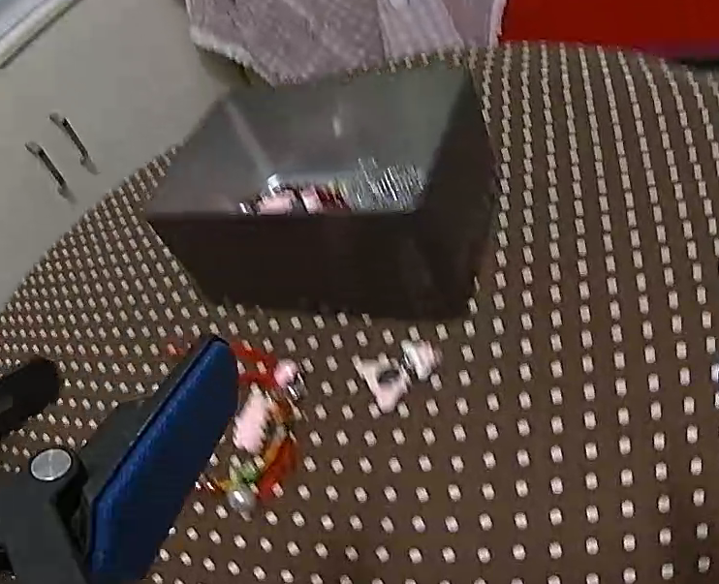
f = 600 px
What's the z-distance of pixel column 509, row 313 from the camera?
A. 116 mm B. 505 mm C. 1052 mm D. 242 mm

D

What's the z-distance of pixel column 309, row 392 from the camera?
A. 543 mm B. 256 mm C. 1151 mm

B

What's the z-distance of pixel column 81, row 247 from the camera?
A. 565 mm B. 396 mm C. 1150 mm D. 806 mm

B

What's the z-distance of pixel column 278, row 445 from the camera?
A. 395 mm B. 146 mm C. 240 mm

C

What's the z-distance of pixel column 591, row 528 from the camera?
A. 176 mm B. 316 mm

A

